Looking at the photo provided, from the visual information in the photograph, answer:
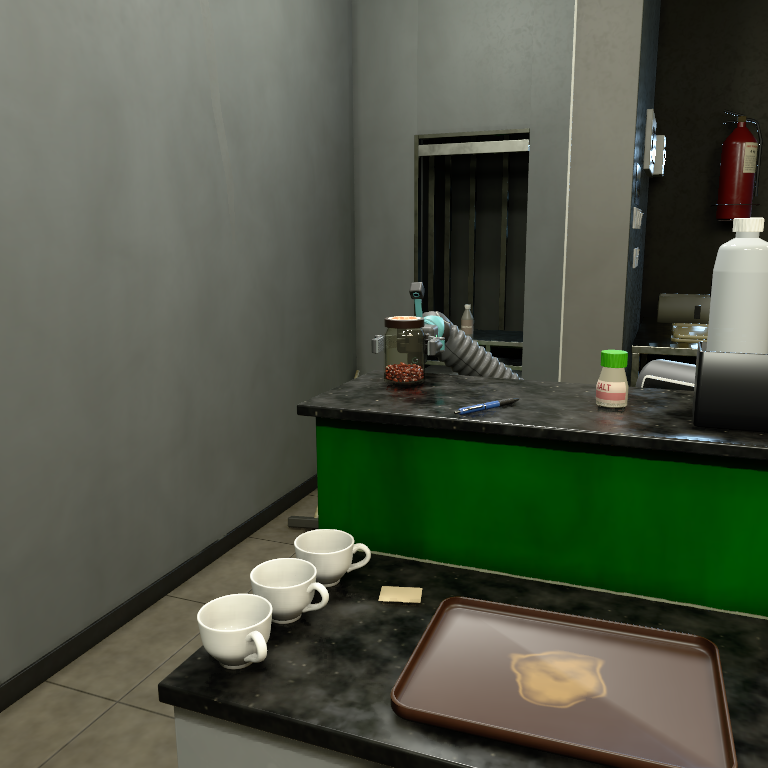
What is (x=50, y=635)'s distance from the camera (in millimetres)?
2332

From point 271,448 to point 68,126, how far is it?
177.6cm

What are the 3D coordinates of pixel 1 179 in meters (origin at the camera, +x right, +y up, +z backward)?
(-1.081, 0.578, -2.046)

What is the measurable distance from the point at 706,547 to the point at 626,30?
7.747 ft

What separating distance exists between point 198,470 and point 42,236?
46.52 inches

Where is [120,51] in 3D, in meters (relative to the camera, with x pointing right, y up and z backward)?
(-0.887, 1.119, -2.438)

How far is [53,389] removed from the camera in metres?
2.273

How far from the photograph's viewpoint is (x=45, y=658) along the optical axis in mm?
2303

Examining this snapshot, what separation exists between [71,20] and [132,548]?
1.782 m

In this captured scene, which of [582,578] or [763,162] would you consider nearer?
[582,578]

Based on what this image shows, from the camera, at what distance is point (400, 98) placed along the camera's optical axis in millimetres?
4049

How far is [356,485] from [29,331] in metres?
1.478

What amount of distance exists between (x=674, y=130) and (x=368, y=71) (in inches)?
68.41

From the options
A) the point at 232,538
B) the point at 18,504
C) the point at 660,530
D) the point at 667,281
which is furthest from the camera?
the point at 667,281

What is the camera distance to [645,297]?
4242 millimetres

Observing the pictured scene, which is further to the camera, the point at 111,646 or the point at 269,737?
the point at 111,646

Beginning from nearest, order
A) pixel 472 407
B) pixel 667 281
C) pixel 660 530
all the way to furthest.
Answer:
pixel 660 530
pixel 472 407
pixel 667 281

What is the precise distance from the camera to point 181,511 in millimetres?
2927

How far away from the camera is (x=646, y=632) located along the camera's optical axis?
2.965 ft

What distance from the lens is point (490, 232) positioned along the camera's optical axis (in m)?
4.703

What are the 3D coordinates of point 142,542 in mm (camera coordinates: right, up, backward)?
(-906, -595, -2718)

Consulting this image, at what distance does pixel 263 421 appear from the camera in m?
3.476

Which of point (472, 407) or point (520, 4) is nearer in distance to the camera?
point (472, 407)
